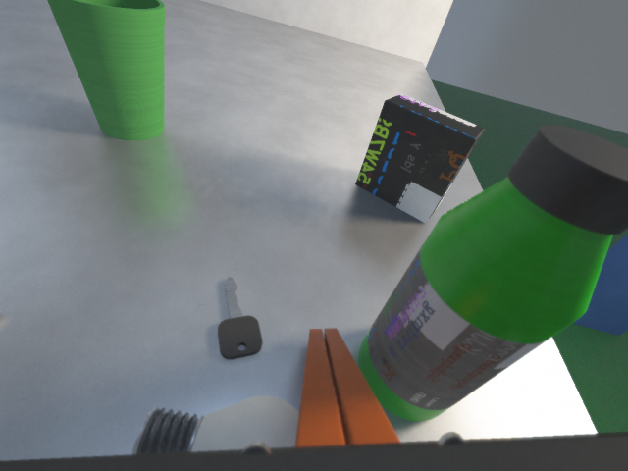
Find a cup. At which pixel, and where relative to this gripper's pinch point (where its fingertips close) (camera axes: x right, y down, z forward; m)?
(118, 61), offset (-0.135, -0.165, 0.055)

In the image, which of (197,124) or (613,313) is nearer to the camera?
(197,124)

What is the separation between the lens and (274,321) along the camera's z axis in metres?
0.158

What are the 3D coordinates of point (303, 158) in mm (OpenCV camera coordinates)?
(-10, -71, 286)

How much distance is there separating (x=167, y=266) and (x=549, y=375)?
0.714ft

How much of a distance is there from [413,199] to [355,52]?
0.553 metres

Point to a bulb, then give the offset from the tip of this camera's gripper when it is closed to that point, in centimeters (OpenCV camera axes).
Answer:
(220,428), offset (-3.3, 1.1, -5.5)

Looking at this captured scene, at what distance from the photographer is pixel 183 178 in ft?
0.748

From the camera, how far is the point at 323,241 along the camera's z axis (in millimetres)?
209

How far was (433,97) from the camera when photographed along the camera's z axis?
1.733 ft

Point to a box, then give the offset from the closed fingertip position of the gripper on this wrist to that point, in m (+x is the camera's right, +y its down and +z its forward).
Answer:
(415, 155), offset (0.070, -0.108, 0.077)

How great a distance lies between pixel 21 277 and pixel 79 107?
0.628 feet

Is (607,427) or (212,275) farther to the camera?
(607,427)

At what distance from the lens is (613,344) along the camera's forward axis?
1270mm

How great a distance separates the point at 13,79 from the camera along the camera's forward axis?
11.05 inches

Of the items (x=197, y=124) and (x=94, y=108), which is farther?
(x=197, y=124)

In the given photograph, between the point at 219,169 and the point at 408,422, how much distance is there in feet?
0.689

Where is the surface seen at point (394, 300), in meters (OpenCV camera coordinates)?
(0.032, 0.026, 0.122)

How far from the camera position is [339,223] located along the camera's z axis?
8.95 inches

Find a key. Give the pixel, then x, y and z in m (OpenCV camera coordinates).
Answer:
[237, 329], at (-0.037, 0.045, 0.148)

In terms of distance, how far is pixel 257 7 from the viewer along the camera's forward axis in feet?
2.350

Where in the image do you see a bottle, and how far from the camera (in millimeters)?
(498, 275), 82 millimeters
